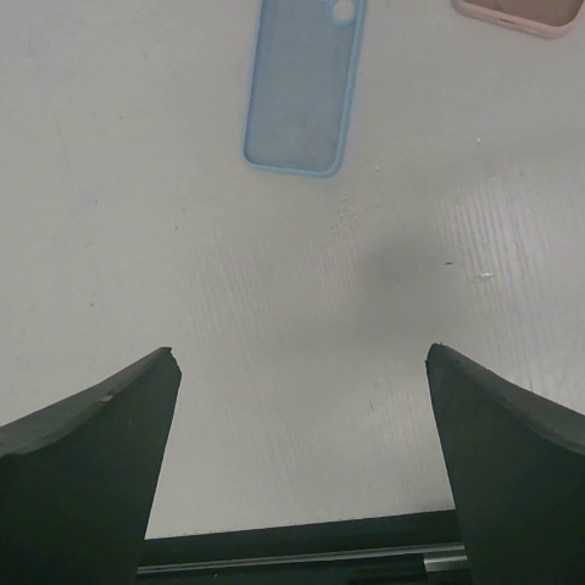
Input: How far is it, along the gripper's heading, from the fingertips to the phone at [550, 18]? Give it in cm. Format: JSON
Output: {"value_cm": 24.1}
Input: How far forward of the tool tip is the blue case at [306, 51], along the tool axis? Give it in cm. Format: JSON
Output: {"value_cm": 27.2}
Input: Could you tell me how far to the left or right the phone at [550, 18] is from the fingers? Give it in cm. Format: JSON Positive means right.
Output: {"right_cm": 15.4}
